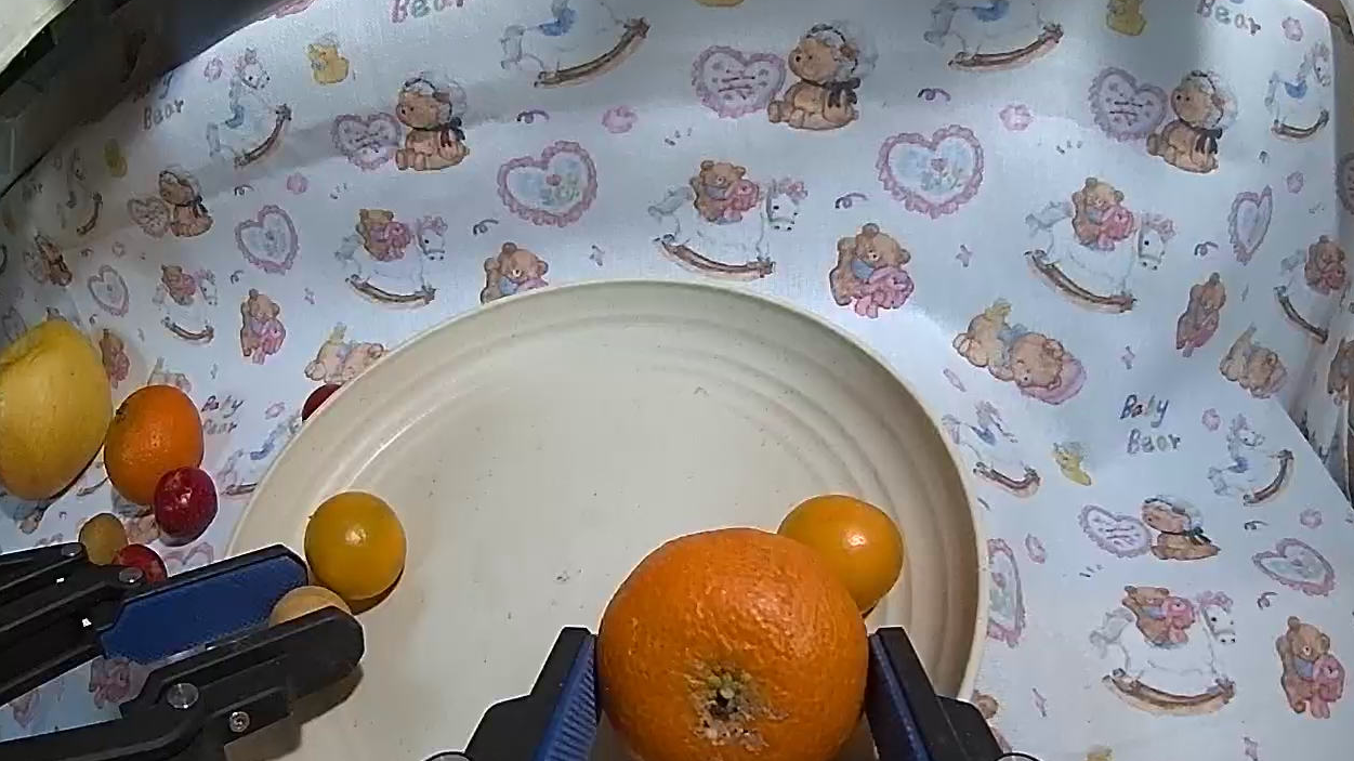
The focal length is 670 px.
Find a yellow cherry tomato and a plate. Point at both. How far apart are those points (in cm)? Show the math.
Yellow cherry tomato: at (845, 529), depth ≈ 13.8 cm
Plate: at (546, 437), depth ≈ 19.2 cm
Gap in the image plane ≈ 8.3 cm
Depth gap = 19.2 − 13.8 = 5.4 cm
Distance = √(gap in the image plane² + depth gap²) = √(8.3² + 5.4²) = 9.9 cm
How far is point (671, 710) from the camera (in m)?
0.101
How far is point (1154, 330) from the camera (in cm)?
19.9
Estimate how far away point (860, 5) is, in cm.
16.0
